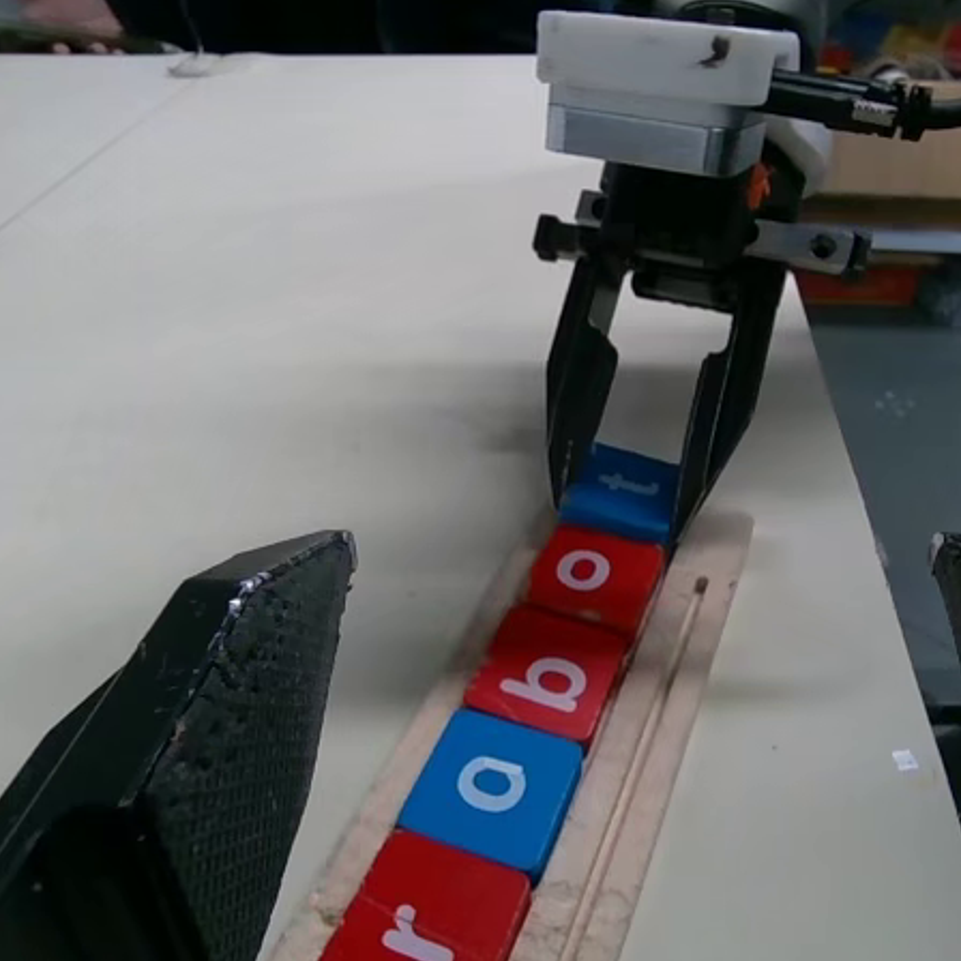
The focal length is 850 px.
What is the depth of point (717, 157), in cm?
17.6
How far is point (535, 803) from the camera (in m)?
0.17
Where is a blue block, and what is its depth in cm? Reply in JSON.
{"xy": [492, 792], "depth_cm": 17.7}
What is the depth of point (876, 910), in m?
0.17
